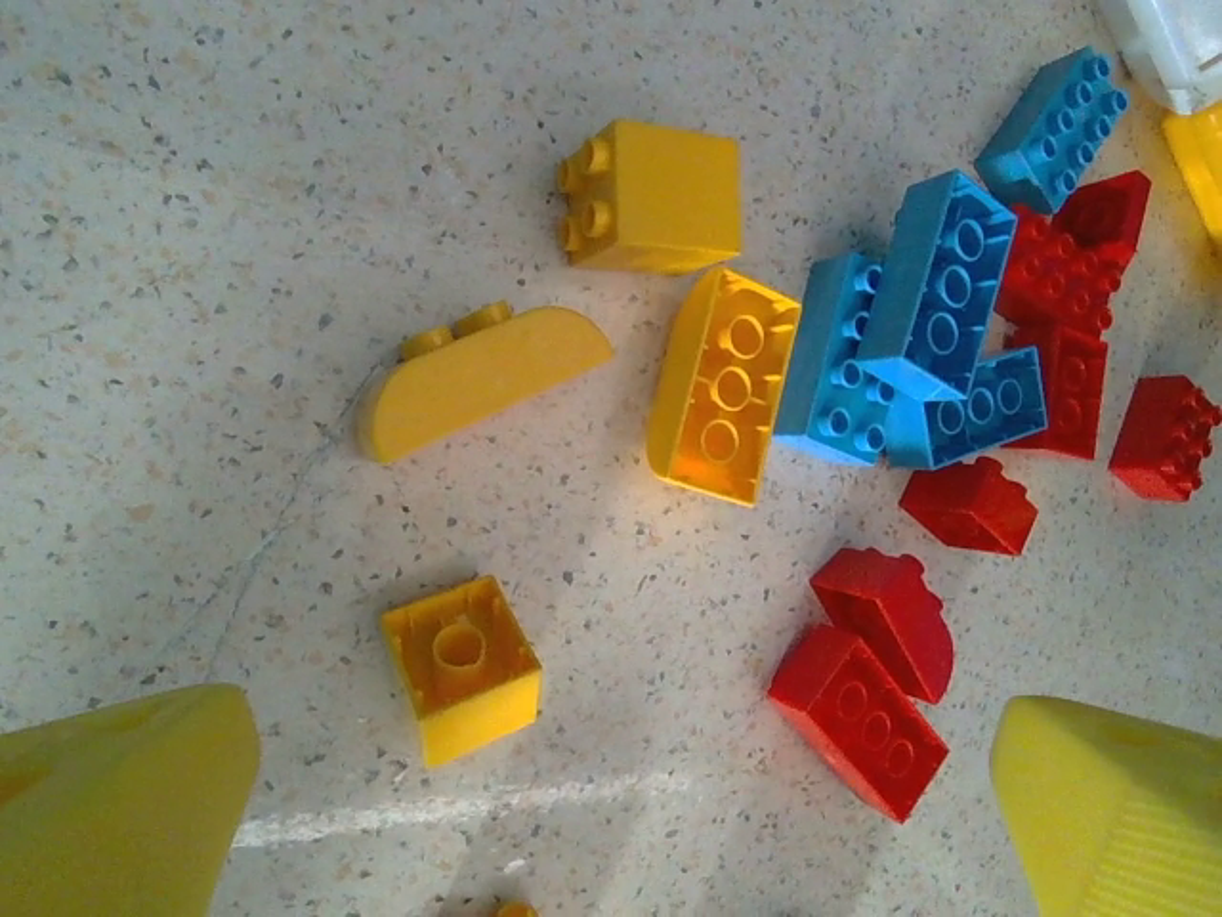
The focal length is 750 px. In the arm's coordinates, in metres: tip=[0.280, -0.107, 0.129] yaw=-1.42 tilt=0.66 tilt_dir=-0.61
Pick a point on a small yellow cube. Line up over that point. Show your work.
Small yellow cube: pixel (459, 665)
Where the gripper would land: (413, 582)
Gap right in the picture: about 0.008 m
Gap up in the picture: about -0.019 m
Picture right, in the arm's axes = (cos(yaw), sin(yaw)) = (cos(-1.42), sin(-1.42)) = (0.150, -0.989)
Picture up, in the arm's axes = (-sin(yaw), cos(yaw)) = (0.989, 0.150)
Move = gap right * picture right + gap up * picture up = 0.008 * (0.150, -0.989) + (-0.019) * (0.989, 0.150) = (-0.018, -0.011) m
New position = tip + move = (0.280, -0.107) + (-0.018, -0.011) = (0.262, -0.118) m
Length of the move = sqrt((-0.018)^2 + (-0.011)^2) = 0.021 m
Lined up already (within 0.02 m)? 0.021 >= 0.02, so no
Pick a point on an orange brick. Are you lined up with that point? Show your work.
Orange brick: pixel (722, 383)
Where the gripper would land: (413, 582)
Gap right in the picture: about 0.085 m
Gap up in the picture: about 0.056 m
Picture right, in the arm's axes = (cos(yaw), sin(yaw)) = (cos(-1.42), sin(-1.42)) = (0.150, -0.989)
Picture up, in the arm's axes = (-sin(yaw), cos(yaw)) = (0.989, 0.150)
Move = gap right * picture right + gap up * picture up = 0.085 * (0.150, -0.989) + 0.056 * (0.989, 0.150) = (0.068, -0.076) m
New position = tip + move = (0.280, -0.107) + (0.068, -0.076) = (0.348, -0.183) m
Length of the move = sqrt(0.068^2 + (-0.076)^2) = 0.102 m
Lined up (within 0.02 m)? 0.102 >= 0.02, so no
